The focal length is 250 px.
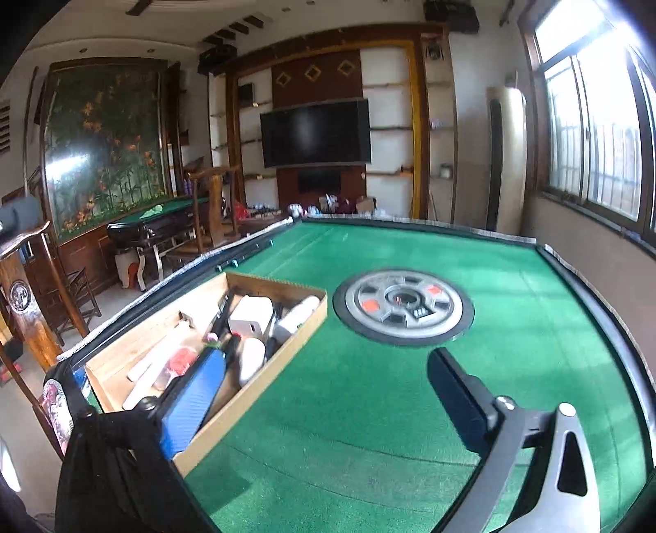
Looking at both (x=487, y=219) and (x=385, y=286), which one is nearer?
(x=385, y=286)

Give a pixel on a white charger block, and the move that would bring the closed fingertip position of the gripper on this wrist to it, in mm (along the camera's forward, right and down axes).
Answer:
(251, 315), offset (189, -98, 15)

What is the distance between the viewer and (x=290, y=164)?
100.86 inches

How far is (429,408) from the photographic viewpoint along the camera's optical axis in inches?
8.06

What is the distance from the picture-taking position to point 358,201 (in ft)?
8.174

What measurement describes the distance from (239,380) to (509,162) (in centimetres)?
227.3

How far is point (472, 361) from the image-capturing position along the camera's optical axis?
0.251m

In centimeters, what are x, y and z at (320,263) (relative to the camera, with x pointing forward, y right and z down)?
(52.8, -1.1, -2.6)

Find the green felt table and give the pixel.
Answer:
(513, 312)

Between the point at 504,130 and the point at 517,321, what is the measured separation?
200.7 centimetres

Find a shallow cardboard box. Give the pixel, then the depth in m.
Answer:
(283,287), 0.374 m

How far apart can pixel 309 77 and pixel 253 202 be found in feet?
5.617

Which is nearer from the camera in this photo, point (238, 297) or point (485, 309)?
point (485, 309)

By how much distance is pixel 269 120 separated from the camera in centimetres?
238.7

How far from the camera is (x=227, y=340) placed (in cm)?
30.3

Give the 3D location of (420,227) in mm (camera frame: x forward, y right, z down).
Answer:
(730, 291, -148)

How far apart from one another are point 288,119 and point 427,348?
274.6 cm

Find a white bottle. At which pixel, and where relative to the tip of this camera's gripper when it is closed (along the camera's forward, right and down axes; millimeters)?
(296,319), offset (171, -36, 16)

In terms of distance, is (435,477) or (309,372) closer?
(435,477)

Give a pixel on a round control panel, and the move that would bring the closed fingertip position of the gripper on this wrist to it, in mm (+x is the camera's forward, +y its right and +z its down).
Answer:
[404, 308], offset (234, 116, 12)

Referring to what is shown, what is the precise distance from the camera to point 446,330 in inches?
12.15

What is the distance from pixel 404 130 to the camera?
207.7 centimetres
